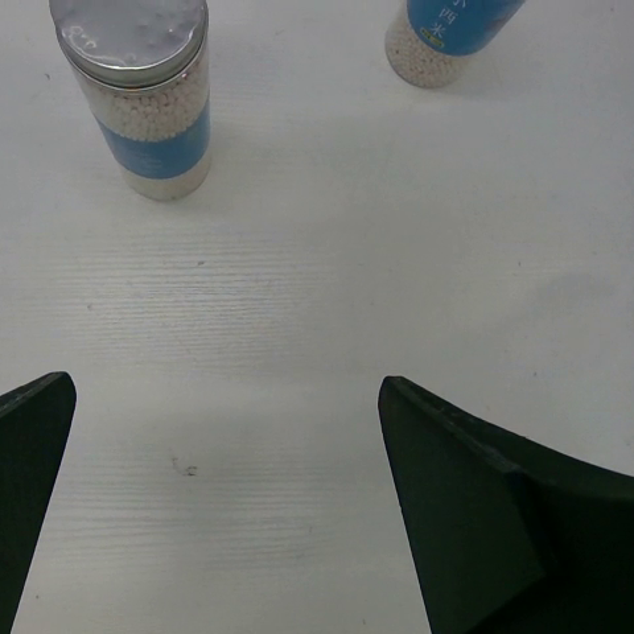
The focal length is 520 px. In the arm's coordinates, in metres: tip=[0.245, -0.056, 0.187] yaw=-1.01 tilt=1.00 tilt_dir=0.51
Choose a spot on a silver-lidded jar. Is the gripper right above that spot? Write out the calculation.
Silver-lidded jar: pixel (135, 52)
Spot straight below the gripper: (212, 384)
Gap right in the image ≈ -0.033 m
Gap up in the image ≈ 0.118 m
Image right, in the arm's axes = (cos(yaw), sin(yaw)) = (cos(-1.01), sin(-1.01)) = (0.532, -0.847)
Image up, in the arm's axes = (-sin(yaw), cos(yaw)) = (0.847, 0.532)
Move = gap right × image right + gap up × image up = -0.033 × (0.532, -0.847) + 0.118 × (0.847, 0.532) = (0.082, 0.091) m
Goal = tip + move = (0.245, -0.056) + (0.082, 0.091) = (0.327, 0.035) m
Distance to move = √(0.082² + 0.091²) = 0.122 m
Lined up (within 0.02 m)? 0.122 ≥ 0.02, so no
